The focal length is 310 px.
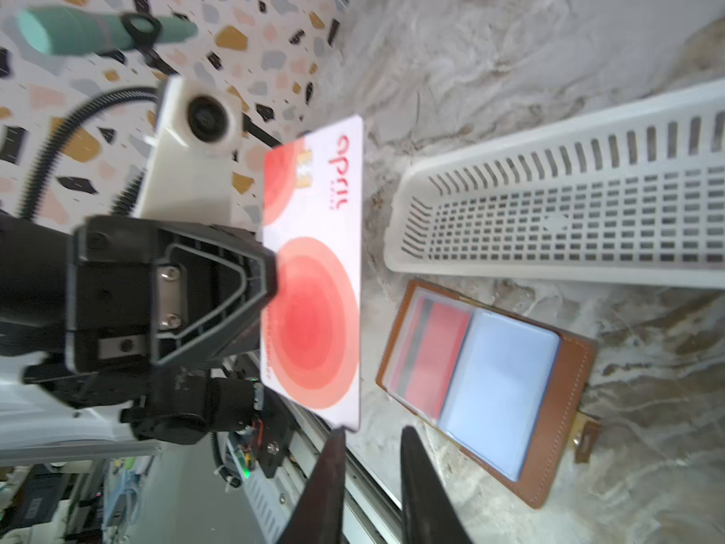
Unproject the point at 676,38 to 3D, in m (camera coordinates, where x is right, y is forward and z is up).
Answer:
(0.225, 0.209, 0.156)

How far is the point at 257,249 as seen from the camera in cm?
12.2

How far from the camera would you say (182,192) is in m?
0.177

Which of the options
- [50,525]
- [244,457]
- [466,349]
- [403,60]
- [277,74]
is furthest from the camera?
[50,525]

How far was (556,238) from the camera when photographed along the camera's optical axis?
225mm

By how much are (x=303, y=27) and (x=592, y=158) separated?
2.284 feet

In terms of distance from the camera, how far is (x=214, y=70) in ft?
1.957

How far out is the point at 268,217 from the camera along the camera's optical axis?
0.121 meters

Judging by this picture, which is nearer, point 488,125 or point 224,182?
point 224,182

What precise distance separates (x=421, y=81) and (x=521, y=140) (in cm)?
22.9

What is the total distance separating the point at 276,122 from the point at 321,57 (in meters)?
0.184

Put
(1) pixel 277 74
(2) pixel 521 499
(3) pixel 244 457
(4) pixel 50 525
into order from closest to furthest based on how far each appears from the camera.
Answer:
(2) pixel 521 499 < (3) pixel 244 457 < (1) pixel 277 74 < (4) pixel 50 525

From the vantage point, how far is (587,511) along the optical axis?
17.3cm

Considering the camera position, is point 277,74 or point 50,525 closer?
point 277,74

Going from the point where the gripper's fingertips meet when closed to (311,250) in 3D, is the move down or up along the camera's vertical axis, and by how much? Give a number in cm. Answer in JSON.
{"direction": "up", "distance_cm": 5.7}

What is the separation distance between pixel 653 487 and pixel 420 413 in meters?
0.147

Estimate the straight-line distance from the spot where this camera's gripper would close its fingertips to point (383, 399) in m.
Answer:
0.216

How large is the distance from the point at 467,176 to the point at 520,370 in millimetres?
166

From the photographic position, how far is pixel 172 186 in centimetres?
17.2

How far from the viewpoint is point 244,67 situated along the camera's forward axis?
0.626 metres

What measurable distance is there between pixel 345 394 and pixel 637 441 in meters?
0.184

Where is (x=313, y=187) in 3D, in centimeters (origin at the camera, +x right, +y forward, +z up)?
(-1.6, 10.2, 2.6)

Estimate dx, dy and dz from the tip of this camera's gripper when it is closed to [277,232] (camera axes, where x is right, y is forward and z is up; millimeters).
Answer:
(-34, 22, 64)

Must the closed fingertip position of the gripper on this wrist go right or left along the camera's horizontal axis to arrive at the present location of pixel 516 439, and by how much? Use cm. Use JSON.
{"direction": "right", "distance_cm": 10.2}

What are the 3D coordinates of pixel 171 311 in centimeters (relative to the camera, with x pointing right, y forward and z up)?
(-9.0, 14.8, -1.7)

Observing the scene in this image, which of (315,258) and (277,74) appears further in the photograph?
(277,74)

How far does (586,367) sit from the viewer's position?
0.616 ft
